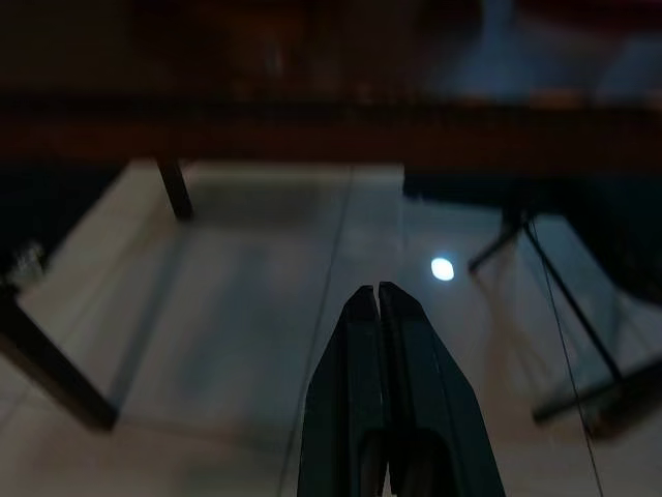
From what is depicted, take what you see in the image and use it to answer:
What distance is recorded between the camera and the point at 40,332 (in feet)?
2.105

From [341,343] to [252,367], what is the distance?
0.875 metres

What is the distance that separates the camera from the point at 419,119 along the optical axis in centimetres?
32.8

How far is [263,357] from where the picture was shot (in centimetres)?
91.6

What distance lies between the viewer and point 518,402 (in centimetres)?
85.5

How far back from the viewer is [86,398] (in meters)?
0.750

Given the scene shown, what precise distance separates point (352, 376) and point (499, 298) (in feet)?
3.472

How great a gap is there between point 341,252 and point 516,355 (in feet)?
1.632

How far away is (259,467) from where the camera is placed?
786 millimetres

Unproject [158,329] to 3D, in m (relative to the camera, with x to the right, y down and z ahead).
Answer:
(-0.391, 0.199, 0.960)

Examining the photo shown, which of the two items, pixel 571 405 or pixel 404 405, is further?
pixel 571 405

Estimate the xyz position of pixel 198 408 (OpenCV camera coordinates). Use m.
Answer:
(-0.264, 0.334, 0.844)

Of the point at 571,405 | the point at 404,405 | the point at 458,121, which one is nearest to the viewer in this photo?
the point at 404,405

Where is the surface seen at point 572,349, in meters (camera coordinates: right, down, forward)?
(0.550, 0.241, 0.939)

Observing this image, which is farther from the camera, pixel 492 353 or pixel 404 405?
pixel 492 353

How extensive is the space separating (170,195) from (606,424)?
1.155 metres

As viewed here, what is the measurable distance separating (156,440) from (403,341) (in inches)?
34.85

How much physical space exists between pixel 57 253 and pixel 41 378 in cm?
57.7

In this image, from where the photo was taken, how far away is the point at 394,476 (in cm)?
7.0

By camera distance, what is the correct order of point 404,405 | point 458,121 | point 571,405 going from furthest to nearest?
point 571,405 > point 458,121 > point 404,405

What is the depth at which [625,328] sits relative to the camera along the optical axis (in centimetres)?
97.7

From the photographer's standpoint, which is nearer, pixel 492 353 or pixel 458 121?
pixel 458 121

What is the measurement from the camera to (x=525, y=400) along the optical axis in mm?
859
